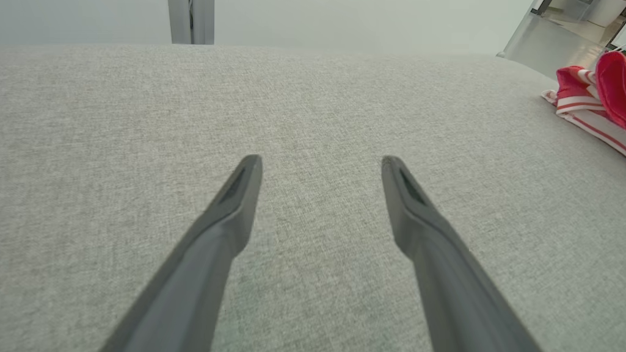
Could you estimate how far the spot at (423, 227) is from the camera?
A) 5.1 cm
B) 7.5 cm
C) 10.9 cm
Answer:
B
Check whether the spot at (471, 222) lies at a greater depth than the spot at (320, 297).
A) Yes
B) No
Answer:
A
What is the Euclidean distance between the spot at (171, 47) and the spot at (423, 227)?
A) 14.8 cm
B) 27.6 cm
C) 96.2 cm
D) 51.5 cm
Answer:
B
Find the depth of the spot at (548, 262).
A) 26.4 cm
B) 66.6 cm
C) 16.6 cm
D) 41.9 cm
Answer:
C
How far apart are the spot at (333, 114) and the spot at (320, 297) in real space, point to point?
A) 13.3 cm
B) 8.7 cm
Answer:
A
Please compare the spot at (333, 114) and the spot at (364, 291) and say which is nearer to the camera.
A) the spot at (364, 291)
B) the spot at (333, 114)
Answer:
A
How far is the spot at (171, 47) from me, looking through this camera?
A) 125.4 cm
B) 26.1 cm
C) 57.2 cm
Answer:
B
